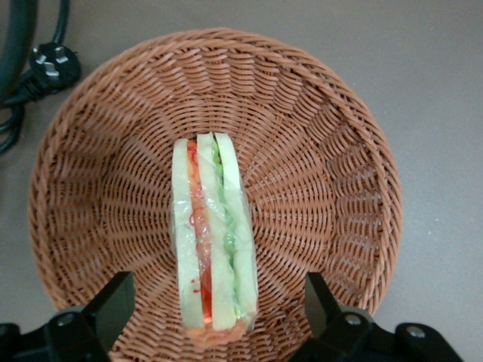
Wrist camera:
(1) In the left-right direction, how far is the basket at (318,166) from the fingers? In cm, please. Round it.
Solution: 8 cm right
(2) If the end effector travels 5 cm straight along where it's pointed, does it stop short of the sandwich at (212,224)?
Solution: nope
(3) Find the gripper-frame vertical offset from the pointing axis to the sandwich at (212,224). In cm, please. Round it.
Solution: 2 cm up
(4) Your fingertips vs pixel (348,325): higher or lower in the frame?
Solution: higher
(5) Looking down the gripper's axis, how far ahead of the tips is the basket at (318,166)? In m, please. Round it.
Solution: 0.11 m
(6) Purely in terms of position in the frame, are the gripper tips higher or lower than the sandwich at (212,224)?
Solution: lower
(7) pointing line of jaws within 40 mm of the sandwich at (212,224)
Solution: yep
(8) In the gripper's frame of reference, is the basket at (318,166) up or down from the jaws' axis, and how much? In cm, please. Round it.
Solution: 5 cm up
